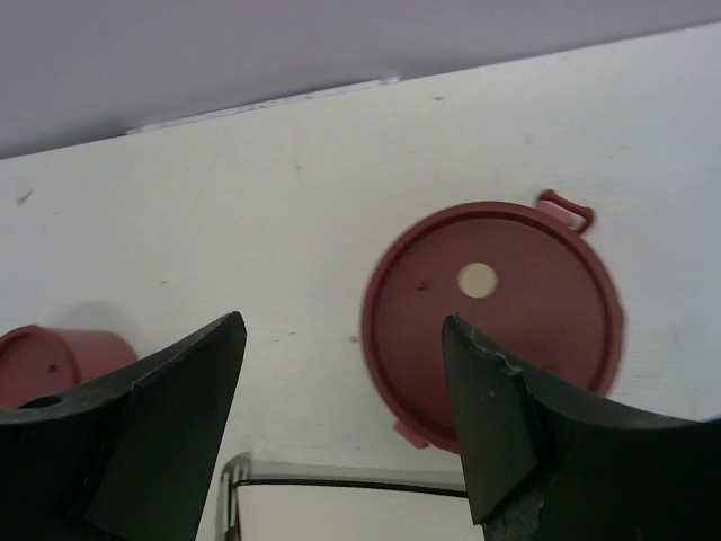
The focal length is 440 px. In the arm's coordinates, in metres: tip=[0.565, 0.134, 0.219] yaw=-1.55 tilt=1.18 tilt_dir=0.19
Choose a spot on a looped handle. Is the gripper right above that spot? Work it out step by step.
Looped handle: at (549, 196)
Spot straight below the gripper: (430, 357)
Gap right in the picture: about 0.077 m
Gap up in the picture: about 0.111 m
Picture right, in the arm's axes = (cos(yaw), sin(yaw)) = (cos(-1.55), sin(-1.55)) = (0.021, -1.000)
Picture up, in the arm's axes = (-sin(yaw), cos(yaw)) = (1.000, 0.021)
Move = gap right * picture right + gap up * picture up = 0.077 * (0.021, -1.000) + 0.111 * (1.000, 0.021) = (0.113, -0.075) m
New position = tip + move = (0.565, 0.134) + (0.113, -0.075) = (0.678, 0.059) m
Distance to move = sqrt(0.113^2 + (-0.075)^2) = 0.136 m
Lined up (within 0.02 m)? 0.136 >= 0.02, so no
